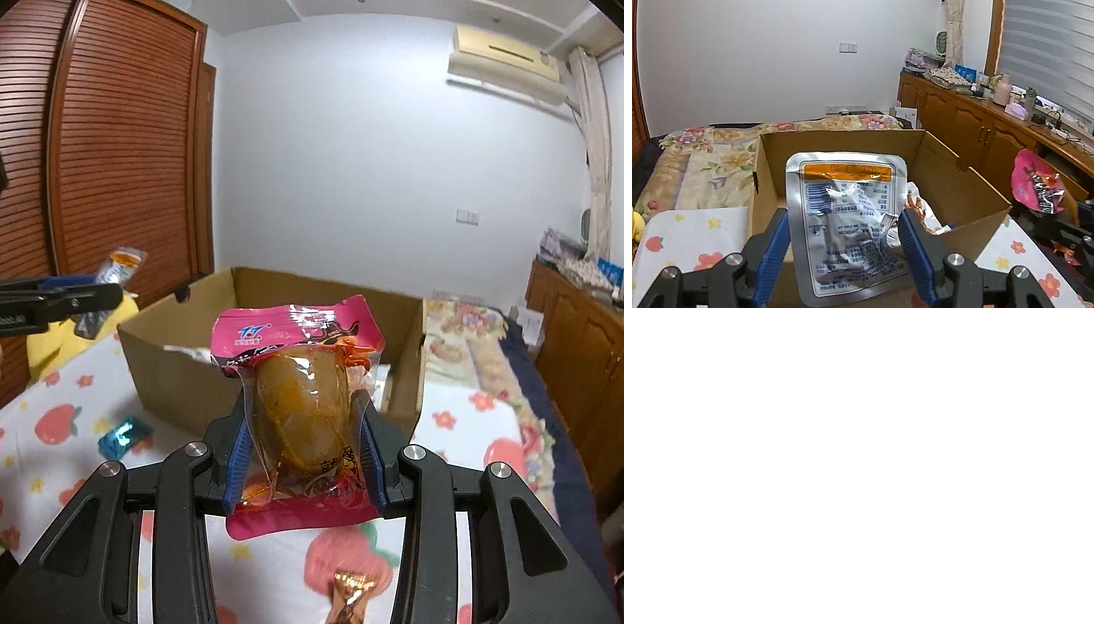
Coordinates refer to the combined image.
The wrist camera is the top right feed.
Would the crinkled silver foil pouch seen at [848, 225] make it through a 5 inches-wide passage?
Yes.
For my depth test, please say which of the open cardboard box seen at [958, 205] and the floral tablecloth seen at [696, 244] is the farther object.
The open cardboard box.
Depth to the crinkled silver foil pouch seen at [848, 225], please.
10.8 centimetres.
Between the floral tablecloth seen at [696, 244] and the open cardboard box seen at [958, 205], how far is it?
41.4 centimetres.
